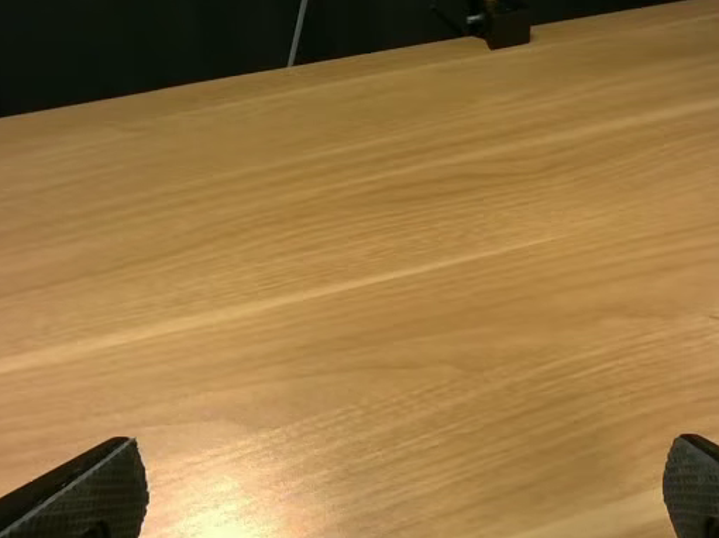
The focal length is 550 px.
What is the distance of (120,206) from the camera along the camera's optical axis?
41.2cm

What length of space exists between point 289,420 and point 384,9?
0.58 m

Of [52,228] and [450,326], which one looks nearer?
[450,326]

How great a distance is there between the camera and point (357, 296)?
0.31 metres

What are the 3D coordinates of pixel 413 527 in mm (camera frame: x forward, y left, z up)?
(209, -21, -100)

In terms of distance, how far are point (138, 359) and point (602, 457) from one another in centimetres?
23.0

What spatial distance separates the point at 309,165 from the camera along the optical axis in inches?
16.75

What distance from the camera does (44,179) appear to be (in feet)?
1.50

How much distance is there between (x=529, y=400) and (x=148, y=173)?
34.1cm

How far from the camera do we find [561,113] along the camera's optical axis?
0.44 metres

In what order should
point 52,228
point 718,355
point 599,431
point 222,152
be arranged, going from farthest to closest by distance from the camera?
point 222,152 → point 52,228 → point 718,355 → point 599,431

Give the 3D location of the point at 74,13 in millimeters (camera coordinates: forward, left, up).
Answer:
(601, 300, 270)

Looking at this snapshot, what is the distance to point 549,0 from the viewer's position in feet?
2.25

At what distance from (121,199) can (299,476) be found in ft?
0.91

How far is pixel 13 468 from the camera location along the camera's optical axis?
0.834 feet

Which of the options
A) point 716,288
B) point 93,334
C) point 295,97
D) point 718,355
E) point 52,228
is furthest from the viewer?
point 295,97

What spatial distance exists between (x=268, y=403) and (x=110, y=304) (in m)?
0.13

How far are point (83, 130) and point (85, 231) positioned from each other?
0.566 feet

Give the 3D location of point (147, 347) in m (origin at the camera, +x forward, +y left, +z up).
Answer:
(0.301, 0.113, -0.042)

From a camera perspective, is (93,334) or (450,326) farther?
(93,334)

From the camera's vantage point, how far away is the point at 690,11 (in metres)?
0.59

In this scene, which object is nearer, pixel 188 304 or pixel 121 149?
pixel 188 304

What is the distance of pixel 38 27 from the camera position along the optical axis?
0.60 meters
